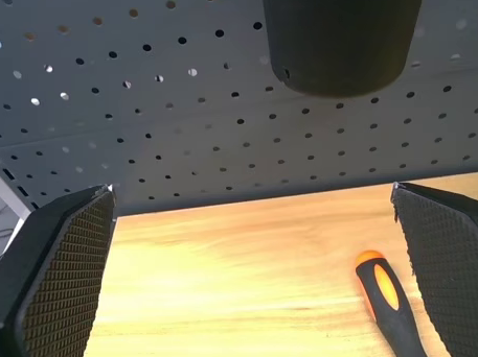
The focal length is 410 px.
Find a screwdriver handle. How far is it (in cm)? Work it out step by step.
Position in the image: (395, 320)
Opposite edges: (379, 327), (411, 312)
Span in the image = √((411 − 379)² + (327 − 312)²) = 35 px
Actual span ≈ 2.2 cm
Depth = focal length × actual span / span in the image = 410 × 2.2 / 35 = 25.8 cm
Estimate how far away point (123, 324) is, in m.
0.31
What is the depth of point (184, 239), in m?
0.34
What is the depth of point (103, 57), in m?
0.28
